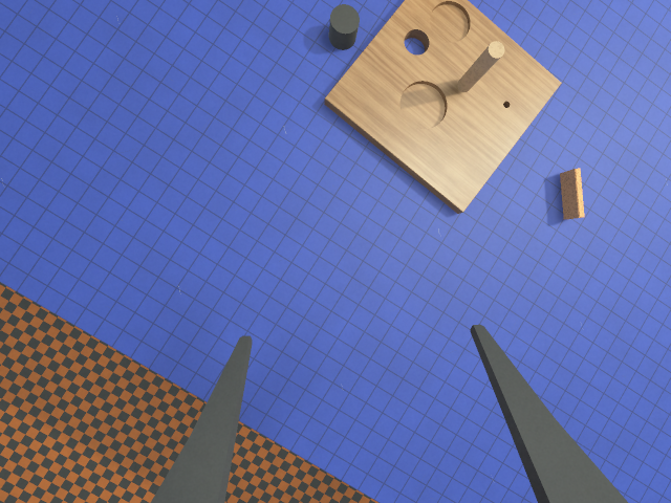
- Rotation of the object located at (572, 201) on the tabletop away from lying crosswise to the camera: 85 deg
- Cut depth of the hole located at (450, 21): 0.5 centimeters
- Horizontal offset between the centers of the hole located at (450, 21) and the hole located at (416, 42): 4.7 centimeters
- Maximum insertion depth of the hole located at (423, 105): 0.6 centimeters
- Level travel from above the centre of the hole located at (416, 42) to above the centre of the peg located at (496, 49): 7.2 centimeters
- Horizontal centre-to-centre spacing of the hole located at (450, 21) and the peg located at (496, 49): 7.4 centimeters
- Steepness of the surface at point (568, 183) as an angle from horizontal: 90 deg
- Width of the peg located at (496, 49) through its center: 1.6 centimeters
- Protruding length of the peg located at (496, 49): 6.0 centimeters
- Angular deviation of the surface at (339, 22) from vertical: 89 deg
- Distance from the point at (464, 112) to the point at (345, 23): 16.2 centimeters
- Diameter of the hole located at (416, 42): 2.9 centimeters
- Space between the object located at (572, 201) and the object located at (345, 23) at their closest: 29.0 centimeters
